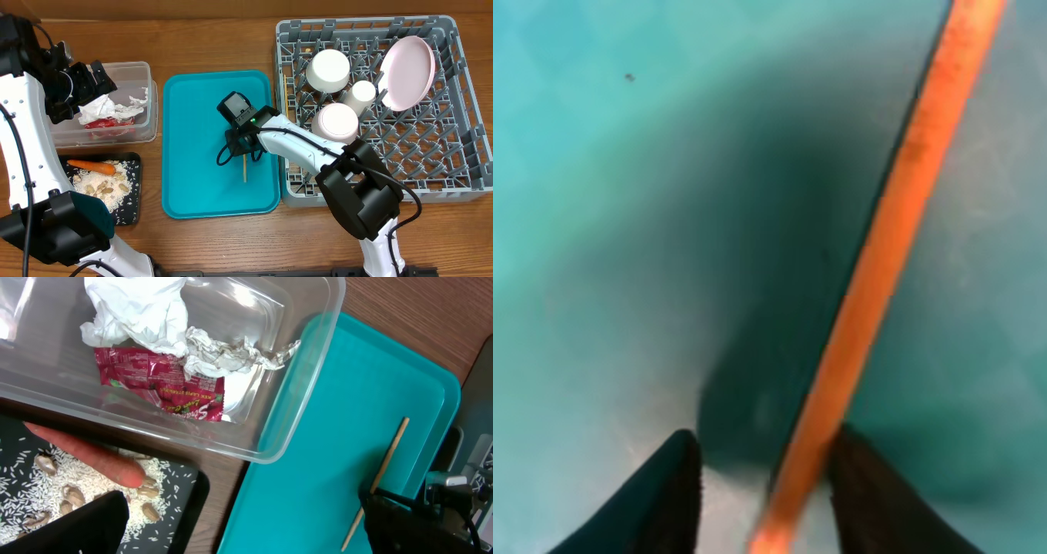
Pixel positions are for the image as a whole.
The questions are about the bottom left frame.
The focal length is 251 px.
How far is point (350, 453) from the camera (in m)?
0.381
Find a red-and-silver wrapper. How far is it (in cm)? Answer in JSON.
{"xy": [166, 392], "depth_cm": 26.9}
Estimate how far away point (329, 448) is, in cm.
36.8
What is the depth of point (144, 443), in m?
0.299
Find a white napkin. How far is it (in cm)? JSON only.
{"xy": [138, 308], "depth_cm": 23.9}
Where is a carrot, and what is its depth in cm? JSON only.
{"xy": [92, 457], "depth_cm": 26.1}
